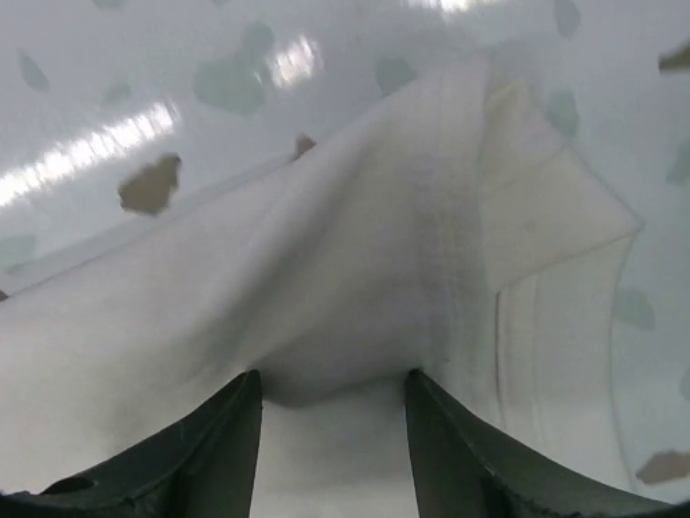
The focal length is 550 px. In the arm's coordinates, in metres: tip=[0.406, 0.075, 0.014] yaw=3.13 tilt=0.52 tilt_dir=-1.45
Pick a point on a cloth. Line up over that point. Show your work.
Cloth: pixel (348, 270)
Where the gripper would land: (332, 382)
Offset right in the image ~ 0.005 m
Offset up in the image ~ 0.033 m
Image right, in the arm's axes = (cos(yaw), sin(yaw)) = (cos(3.13), sin(3.13)) = (-1.000, 0.012)
Image up, in the arm's axes = (-sin(yaw), cos(yaw)) = (-0.012, -1.000)
Move = offset right * image right + offset up * image up = 0.005 * (-1.000, 0.012) + 0.033 * (-0.012, -1.000) = (-0.005, -0.033) m
Goal = tip + move = (0.406, 0.075) + (-0.005, -0.033) = (0.401, 0.042) m
Distance to move = sqrt((-0.005)**2 + (-0.033)**2) = 0.033 m
Lined up to begin with (within 0.02 m)? 0.033 >= 0.02, so no
